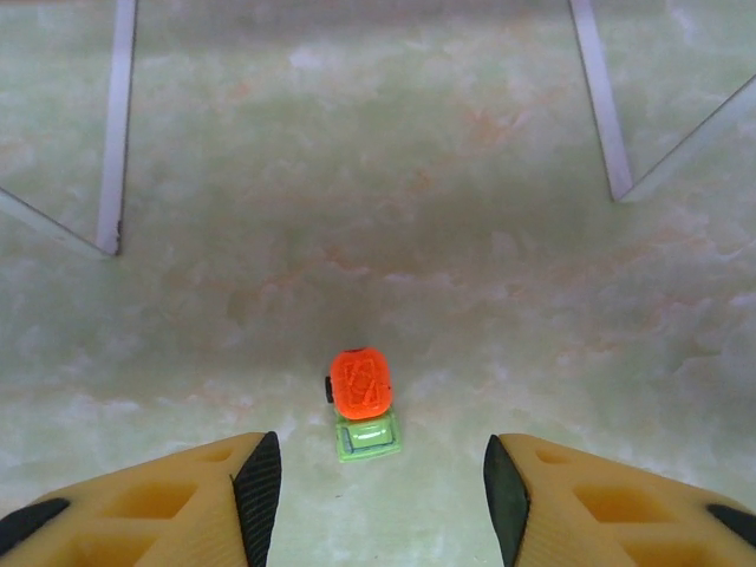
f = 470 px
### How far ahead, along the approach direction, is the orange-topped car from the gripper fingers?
8.1 centimeters.

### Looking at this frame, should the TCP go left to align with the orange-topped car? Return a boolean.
True

